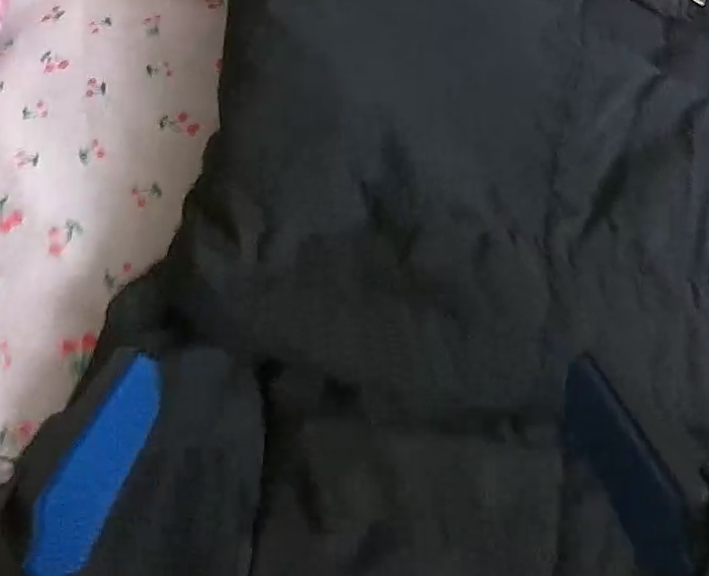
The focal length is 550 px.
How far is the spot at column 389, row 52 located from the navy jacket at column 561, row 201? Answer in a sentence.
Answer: Taking depth into account, the spot at column 389, row 52 and the navy jacket at column 561, row 201 are 9.7 cm apart.
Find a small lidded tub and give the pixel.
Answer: There isn't a small lidded tub in this view.
